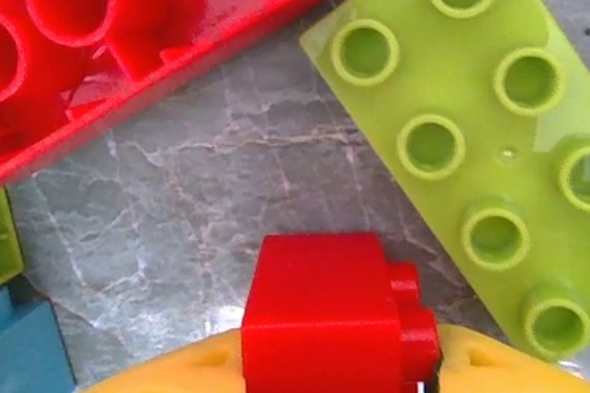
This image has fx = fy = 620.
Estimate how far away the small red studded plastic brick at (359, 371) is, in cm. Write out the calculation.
Real size: about 2.4 cm
Edge pixels: (243, 371), (437, 371)
Size in the image = 437 - 243 = 194 px
Distance from the camera = focal length * real size / size in the image = 620 * 2.4 / 194 = 7.7 cm
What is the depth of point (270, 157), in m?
0.104
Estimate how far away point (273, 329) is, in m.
0.074
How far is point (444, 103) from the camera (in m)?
0.089
